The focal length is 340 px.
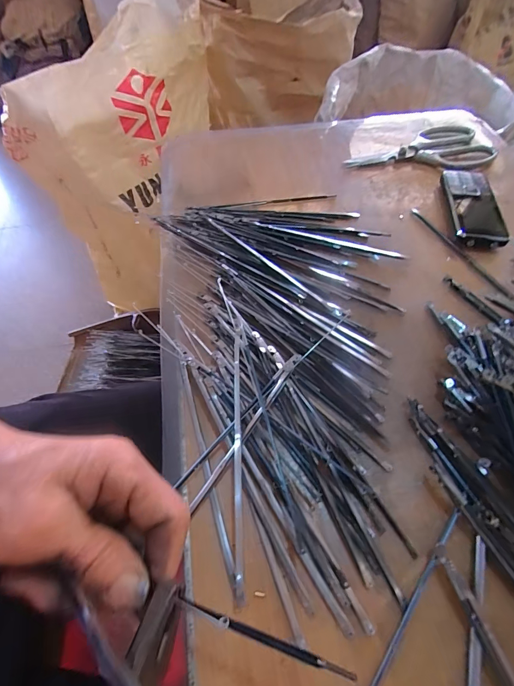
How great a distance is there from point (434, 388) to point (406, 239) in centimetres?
18.1

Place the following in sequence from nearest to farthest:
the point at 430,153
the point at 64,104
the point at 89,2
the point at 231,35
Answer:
the point at 430,153 < the point at 64,104 < the point at 231,35 < the point at 89,2

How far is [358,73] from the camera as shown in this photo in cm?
70.5

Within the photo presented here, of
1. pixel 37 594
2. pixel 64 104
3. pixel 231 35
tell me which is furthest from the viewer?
pixel 231 35

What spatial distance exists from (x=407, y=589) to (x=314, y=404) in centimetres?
12.7

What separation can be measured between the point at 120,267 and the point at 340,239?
74.5 centimetres

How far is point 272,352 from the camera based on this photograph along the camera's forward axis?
10.97 inches

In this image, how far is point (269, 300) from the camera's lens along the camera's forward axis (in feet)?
1.052

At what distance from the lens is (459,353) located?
0.860 feet

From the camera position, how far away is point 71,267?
4.013ft

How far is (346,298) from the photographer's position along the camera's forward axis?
0.327m

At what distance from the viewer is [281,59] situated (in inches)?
28.26

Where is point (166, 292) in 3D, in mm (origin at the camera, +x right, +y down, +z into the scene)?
(-87, -49, 329)

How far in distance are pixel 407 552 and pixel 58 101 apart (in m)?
0.739

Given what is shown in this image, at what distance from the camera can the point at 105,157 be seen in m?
0.644

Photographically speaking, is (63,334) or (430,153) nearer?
(430,153)

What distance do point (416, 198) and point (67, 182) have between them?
652 millimetres

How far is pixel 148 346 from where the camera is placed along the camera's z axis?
3.100 ft

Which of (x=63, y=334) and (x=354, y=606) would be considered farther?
(x=63, y=334)

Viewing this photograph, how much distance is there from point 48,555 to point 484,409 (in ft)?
0.905

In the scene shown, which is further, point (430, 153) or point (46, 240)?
point (46, 240)

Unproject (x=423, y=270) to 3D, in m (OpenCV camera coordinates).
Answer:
(0.171, -0.074, 0.348)

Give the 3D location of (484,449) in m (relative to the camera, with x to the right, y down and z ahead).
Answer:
(0.164, 0.077, 0.245)
